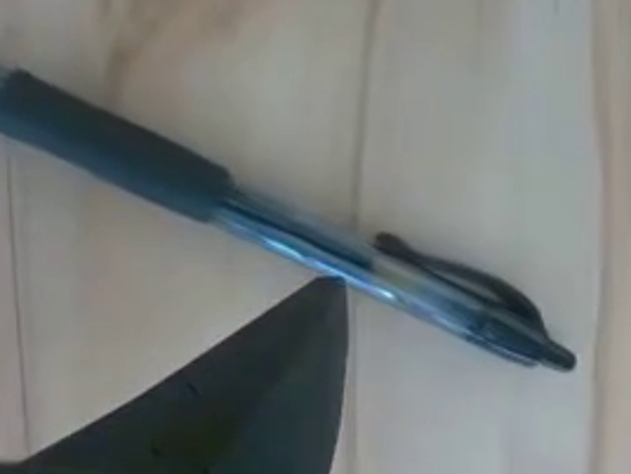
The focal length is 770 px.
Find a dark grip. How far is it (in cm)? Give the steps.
Location: (118, 149)
Edges: (97, 175), (122, 122)
Apparent size = √((122 − 97)² + (175 − 122)²) = 59 px
Real size ≈ 1.0 cm
Depth = focal length × real size ÷ apparent size = 770 × 1.0 ÷ 59 = 13.1 cm
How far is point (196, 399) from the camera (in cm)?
6.9
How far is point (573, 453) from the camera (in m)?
0.183
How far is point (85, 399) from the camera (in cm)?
14.0
